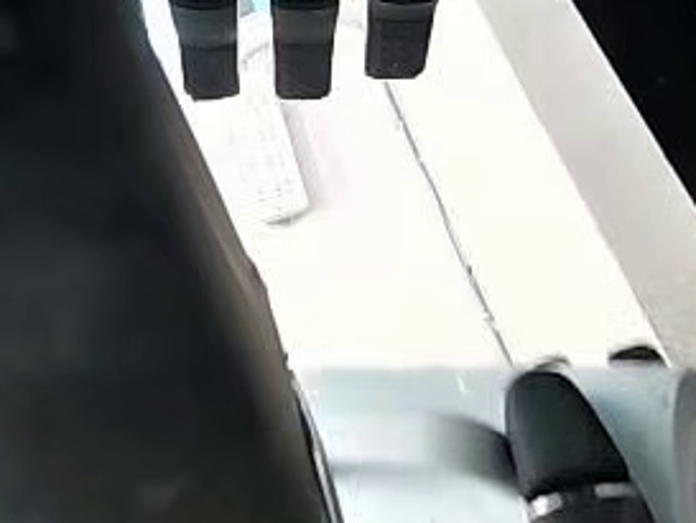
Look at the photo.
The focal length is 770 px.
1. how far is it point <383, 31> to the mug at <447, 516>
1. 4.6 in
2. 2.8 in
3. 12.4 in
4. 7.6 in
1
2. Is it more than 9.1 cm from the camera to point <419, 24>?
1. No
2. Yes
2
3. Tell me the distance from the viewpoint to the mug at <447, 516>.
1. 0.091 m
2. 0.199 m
2
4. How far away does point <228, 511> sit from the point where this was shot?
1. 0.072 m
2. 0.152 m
1
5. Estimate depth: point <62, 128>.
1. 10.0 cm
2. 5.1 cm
2
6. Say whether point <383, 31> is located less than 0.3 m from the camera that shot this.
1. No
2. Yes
2
